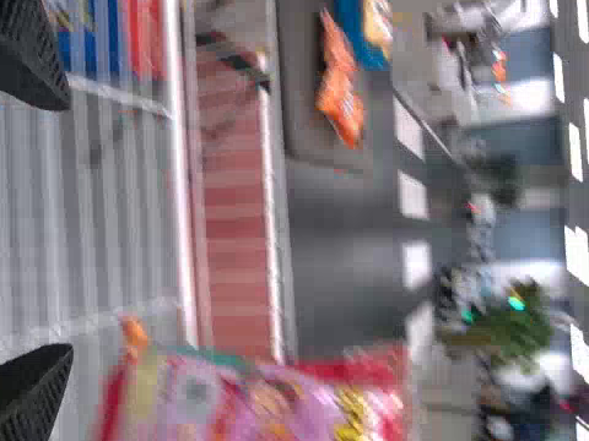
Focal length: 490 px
<question>Which is more close to camera, the spot at pixel 167,371 or the spot at pixel 303,12?</question>
<answer>The spot at pixel 167,371.</answer>
<question>I want to know how far the spot at pixel 323,408 is from the camera. I need it in cm. Roughly is fine.</question>
<answer>31 centimetres.</answer>
<question>Can you tell if the spot at pixel 139,358 is more than 18 centimetres away from the camera? Reply YES or NO.</question>
<answer>YES.</answer>
<question>Given 20 centimetres, is the spot at pixel 10,15 nearer the camera than that? Reply YES or NO.</question>
<answer>YES.</answer>
<question>Is the spot at pixel 61,33 nearer than 65 centimetres to the camera or not? Reply YES or NO.</question>
<answer>YES.</answer>
<question>how far is it the spot at pixel 371,14 to the spot at pixel 139,358
I need it in cm. Roughly is fine.</question>
<answer>138 centimetres.</answer>
